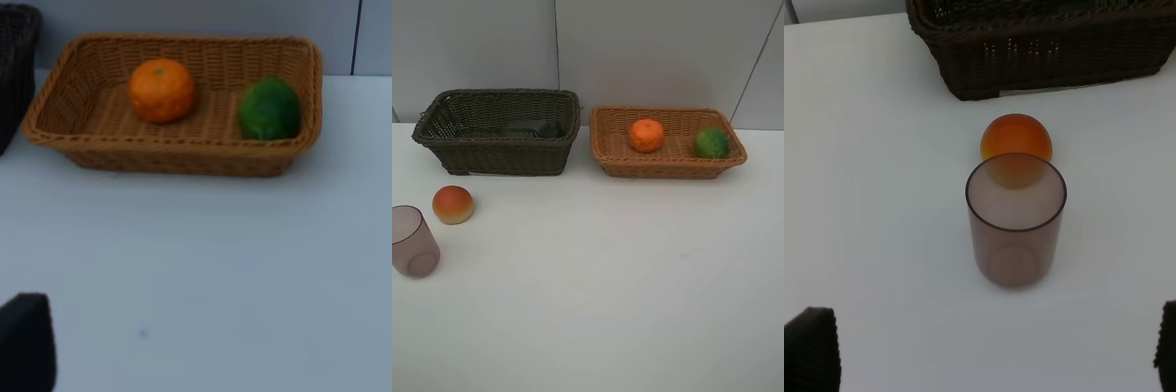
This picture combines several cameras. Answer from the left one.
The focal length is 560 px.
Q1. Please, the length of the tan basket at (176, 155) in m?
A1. 0.296 m

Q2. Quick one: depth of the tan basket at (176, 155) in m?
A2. 0.540 m

